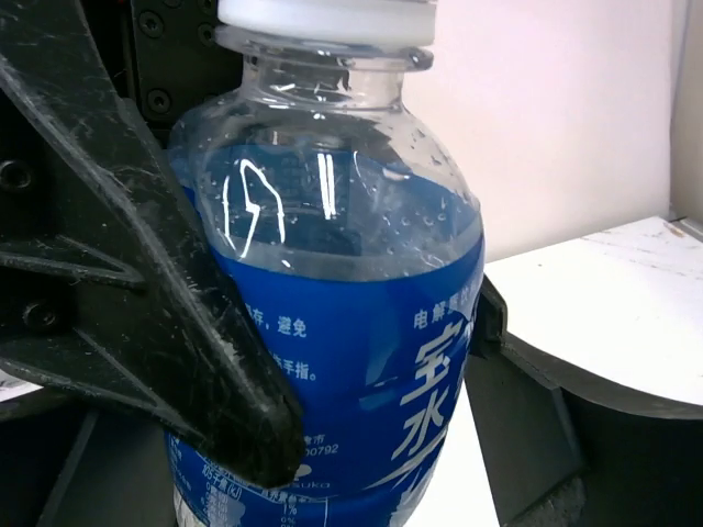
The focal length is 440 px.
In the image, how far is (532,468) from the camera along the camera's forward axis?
0.289 feet

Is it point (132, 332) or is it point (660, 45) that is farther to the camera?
point (660, 45)

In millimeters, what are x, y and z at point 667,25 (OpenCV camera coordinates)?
(437, -336, 599)

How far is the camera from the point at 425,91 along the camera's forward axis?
60.4 centimetres

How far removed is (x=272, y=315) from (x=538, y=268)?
0.670 metres

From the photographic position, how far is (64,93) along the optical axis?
0.067 meters

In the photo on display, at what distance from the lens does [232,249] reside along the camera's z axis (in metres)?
0.065

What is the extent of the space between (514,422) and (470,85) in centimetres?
59.8

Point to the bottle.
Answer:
(352, 331)

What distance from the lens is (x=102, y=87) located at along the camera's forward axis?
7.0cm

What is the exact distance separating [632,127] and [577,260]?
0.718ft

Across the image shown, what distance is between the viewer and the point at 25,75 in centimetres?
6.5

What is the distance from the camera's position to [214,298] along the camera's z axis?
0.061 metres

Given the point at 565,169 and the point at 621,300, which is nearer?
the point at 621,300

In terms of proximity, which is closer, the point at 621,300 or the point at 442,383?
the point at 442,383

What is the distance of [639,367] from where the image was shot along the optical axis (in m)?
0.476

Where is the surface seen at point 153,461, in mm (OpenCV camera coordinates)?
(-47, 45, 100)

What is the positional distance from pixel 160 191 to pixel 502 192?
67.4 centimetres
